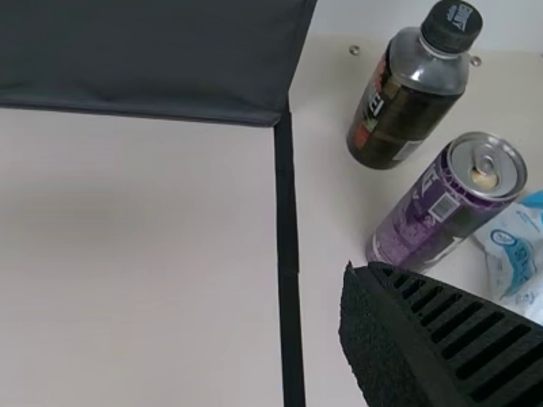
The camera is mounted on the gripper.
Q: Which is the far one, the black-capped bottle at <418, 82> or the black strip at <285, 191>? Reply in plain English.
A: I'd go with the black strip.
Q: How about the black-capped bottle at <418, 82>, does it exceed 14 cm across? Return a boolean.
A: false
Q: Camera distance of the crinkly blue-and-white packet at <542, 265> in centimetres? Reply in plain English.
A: It's about 42 cm away.
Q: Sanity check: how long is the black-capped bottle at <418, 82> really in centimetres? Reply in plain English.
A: It's 17 cm long.
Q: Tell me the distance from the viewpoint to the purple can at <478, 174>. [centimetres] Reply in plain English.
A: It's roughly 35 cm from the lens.
